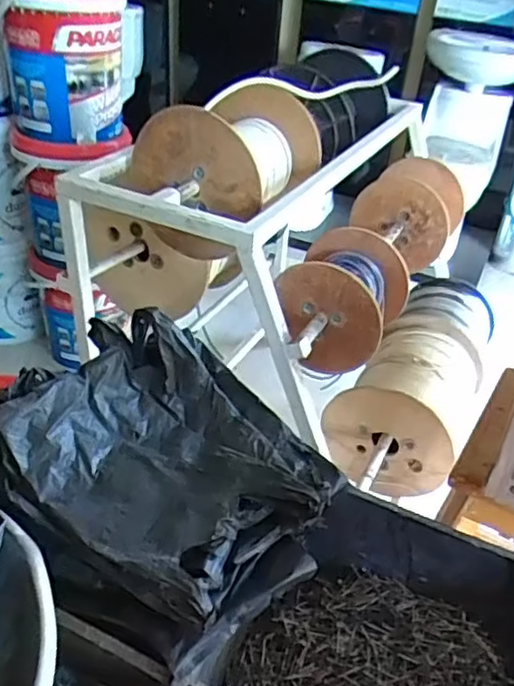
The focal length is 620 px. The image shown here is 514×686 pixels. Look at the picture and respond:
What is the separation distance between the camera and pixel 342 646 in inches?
27.16

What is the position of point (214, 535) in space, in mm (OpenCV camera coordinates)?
(-38, 172, 548)

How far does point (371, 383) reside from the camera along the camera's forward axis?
4.464ft

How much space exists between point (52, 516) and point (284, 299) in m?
0.67

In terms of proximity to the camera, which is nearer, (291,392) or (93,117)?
(291,392)

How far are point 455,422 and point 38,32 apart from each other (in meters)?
1.31

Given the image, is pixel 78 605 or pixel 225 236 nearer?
pixel 78 605

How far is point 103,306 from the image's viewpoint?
74.31 inches

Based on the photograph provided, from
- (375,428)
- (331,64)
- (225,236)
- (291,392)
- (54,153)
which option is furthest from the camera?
(54,153)

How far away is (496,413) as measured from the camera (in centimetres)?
92.3

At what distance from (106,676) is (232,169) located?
83.5 centimetres

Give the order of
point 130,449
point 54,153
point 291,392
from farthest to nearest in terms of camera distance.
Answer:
point 54,153, point 291,392, point 130,449

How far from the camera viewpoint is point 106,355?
669mm

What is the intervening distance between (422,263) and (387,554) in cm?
91.7

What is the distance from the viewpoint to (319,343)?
111.6 cm

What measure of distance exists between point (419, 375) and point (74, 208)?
0.81 metres

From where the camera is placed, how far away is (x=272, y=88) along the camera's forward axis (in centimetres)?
123.2

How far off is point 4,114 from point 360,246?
121.4 cm

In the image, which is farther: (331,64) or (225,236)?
(331,64)

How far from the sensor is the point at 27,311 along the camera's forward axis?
2.16m

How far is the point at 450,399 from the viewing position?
144.1 centimetres

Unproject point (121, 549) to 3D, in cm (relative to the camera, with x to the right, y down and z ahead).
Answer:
(-12.1, 18.5, 54.8)

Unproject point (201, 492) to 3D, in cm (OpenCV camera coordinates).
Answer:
(-5.4, 14.6, 59.9)
